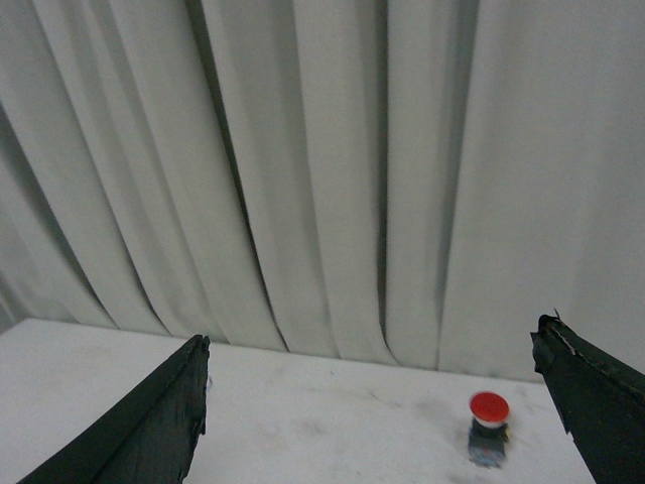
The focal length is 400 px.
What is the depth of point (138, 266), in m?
0.620
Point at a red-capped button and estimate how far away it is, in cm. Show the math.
Location: (489, 407)
Edge pixels: (470, 408), (508, 408)
Apparent size = 508 - 470 = 38 px
Real size ~ 3.8 cm
Depth = focal length * real size / apparent size = 400 * 3.8 / 38 = 40.0 cm
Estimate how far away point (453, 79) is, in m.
0.354
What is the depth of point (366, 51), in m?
0.365
